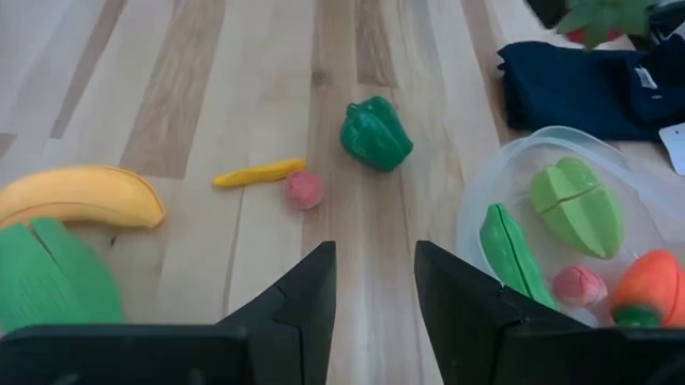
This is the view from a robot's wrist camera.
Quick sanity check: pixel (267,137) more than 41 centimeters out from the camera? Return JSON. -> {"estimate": false}
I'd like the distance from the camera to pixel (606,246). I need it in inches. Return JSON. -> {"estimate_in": 9.6}
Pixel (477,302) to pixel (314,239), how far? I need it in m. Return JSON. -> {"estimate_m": 0.185}
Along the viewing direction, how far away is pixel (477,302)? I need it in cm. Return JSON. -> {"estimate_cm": 6.7}
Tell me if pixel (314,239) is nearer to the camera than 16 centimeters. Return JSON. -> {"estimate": false}
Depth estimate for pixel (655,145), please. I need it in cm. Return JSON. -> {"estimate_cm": 35.2}
